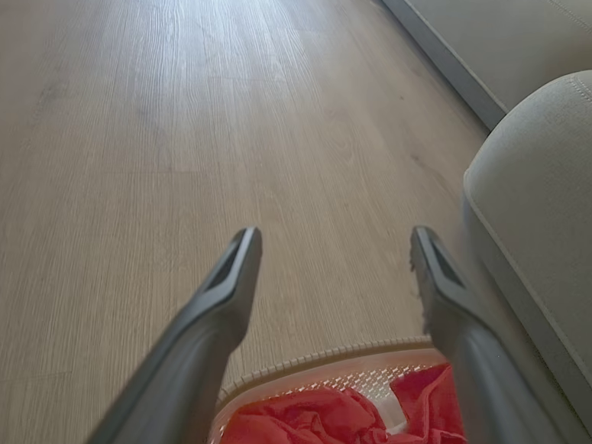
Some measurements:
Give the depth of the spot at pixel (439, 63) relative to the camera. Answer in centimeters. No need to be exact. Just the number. 97
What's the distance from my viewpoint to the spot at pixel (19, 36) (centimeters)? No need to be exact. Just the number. 81
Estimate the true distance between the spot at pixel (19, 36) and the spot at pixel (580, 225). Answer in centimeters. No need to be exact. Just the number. 107
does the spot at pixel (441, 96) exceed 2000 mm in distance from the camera Nope.
